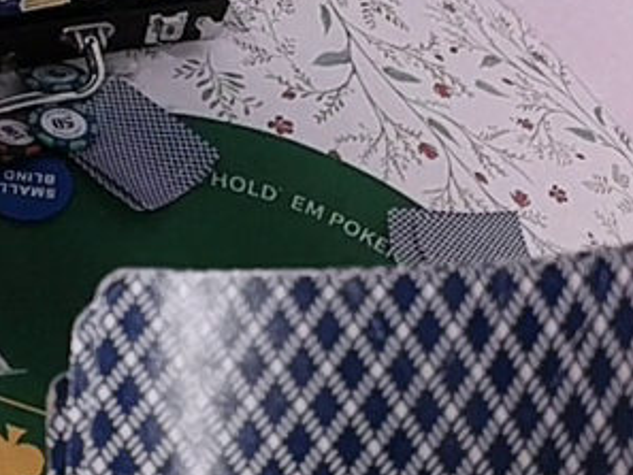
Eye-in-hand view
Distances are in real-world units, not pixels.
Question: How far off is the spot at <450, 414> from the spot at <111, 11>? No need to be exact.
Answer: I'd say 42 cm.

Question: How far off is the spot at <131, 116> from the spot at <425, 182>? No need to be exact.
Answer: I'd say 19 cm.

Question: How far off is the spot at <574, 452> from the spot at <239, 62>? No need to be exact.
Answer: I'd say 45 cm.

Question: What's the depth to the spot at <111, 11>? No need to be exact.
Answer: The camera is 42 cm from the spot at <111, 11>.

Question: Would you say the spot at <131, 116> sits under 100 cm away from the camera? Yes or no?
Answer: Yes

